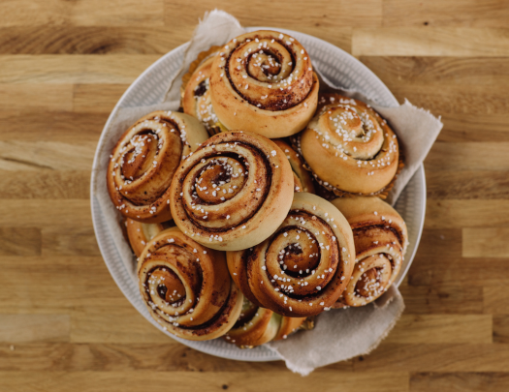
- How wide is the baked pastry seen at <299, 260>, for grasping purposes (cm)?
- Around 8.7 cm.
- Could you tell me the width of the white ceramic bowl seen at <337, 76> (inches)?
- Around 10.9 in.
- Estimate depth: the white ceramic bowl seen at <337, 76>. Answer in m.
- Around 0.457 m.
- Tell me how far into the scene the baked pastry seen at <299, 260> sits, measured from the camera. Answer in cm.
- Around 37.6 cm.
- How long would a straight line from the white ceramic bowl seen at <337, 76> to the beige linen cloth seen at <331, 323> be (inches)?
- Around 8.3 in.
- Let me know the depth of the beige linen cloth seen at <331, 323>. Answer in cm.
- Around 47.0 cm.
